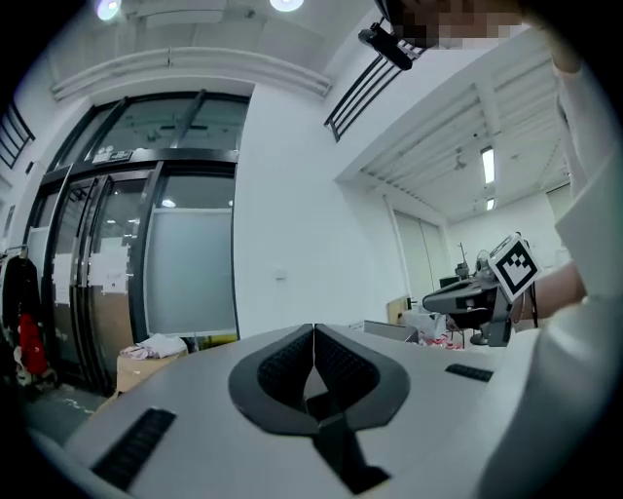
> Tell me the distance between the camera and pixel (x=193, y=163).
(A) 127 centimeters
(B) 187 centimeters
(A)
> What's the camera depth reading for pixel (x=400, y=286)?
(A) 304 centimeters
(B) 131 centimeters
(C) 199 centimeters
(C)
> Depth ordering question: pixel (x=249, y=175) in front of pixel (x=339, y=135) relative to the camera?
(A) No
(B) Yes
(B)
> Where along the depth axis is pixel (x=423, y=142), counting from the camera?
(A) 136 centimeters
(B) 273 centimeters
(C) 548 centimeters
(D) 67 centimeters
(A)
> What's the z-distance of pixel (x=370, y=210) from the camera?
(A) 21 centimeters
(B) 44 centimeters
(C) 202 centimeters
(D) 94 centimeters
(C)
> What is the distance between the camera and pixel (x=370, y=205)?
(A) 49 centimeters
(B) 204 centimeters
(C) 24 centimeters
(D) 100 centimeters
(B)
> Give the 3D distance separating pixel (x=370, y=205) and pixel (x=339, y=135).
(A) 117 centimeters
(B) 55 centimeters
(A)
